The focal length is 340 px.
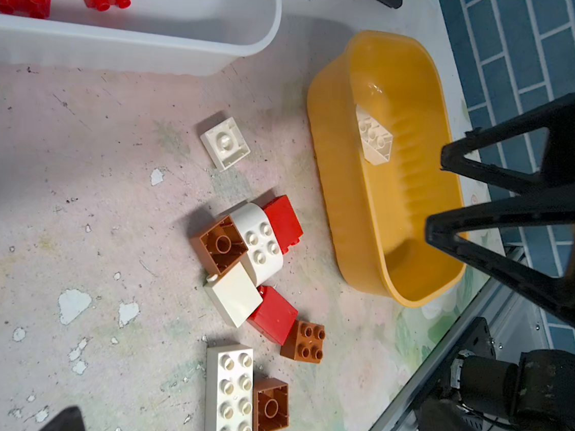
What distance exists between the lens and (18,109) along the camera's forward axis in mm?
197

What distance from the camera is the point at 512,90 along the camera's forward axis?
2.052ft

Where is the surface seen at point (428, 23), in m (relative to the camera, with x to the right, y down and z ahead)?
(0.210, -0.272, 0.552)

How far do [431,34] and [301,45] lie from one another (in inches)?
11.51

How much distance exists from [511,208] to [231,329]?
0.683 feet

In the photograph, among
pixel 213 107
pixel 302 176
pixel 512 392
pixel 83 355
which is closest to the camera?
pixel 83 355

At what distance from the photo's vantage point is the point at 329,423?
34.0 cm

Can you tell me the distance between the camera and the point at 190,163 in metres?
0.270

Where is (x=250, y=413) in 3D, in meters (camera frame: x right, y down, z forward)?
(-0.030, 0.143, 0.261)

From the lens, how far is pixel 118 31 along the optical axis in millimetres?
178

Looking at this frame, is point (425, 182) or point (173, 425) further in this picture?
point (425, 182)

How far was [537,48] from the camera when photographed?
58.7 cm

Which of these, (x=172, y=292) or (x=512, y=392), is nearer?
(x=172, y=292)

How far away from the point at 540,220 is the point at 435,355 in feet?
1.207

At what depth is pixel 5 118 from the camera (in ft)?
0.632

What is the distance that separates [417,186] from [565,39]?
353 millimetres

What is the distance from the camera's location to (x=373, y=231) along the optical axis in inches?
12.06

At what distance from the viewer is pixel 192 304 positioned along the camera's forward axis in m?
0.260

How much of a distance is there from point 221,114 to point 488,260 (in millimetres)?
222

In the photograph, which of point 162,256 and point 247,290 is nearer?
point 162,256

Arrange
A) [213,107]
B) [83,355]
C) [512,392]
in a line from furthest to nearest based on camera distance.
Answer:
[512,392] > [213,107] > [83,355]

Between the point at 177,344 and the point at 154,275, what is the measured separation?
0.170ft

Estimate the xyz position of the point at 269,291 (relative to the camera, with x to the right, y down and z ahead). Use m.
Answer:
(-0.017, 0.061, 0.290)
